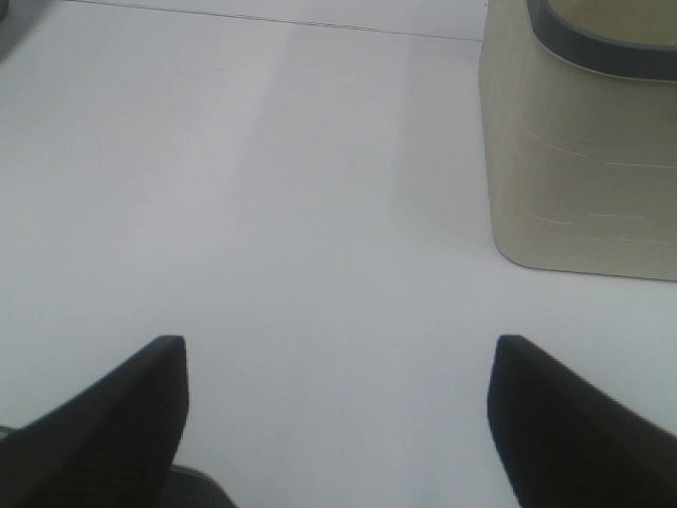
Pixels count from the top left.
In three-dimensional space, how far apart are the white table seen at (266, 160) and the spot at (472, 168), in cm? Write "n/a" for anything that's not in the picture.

about 20.6 centimetres

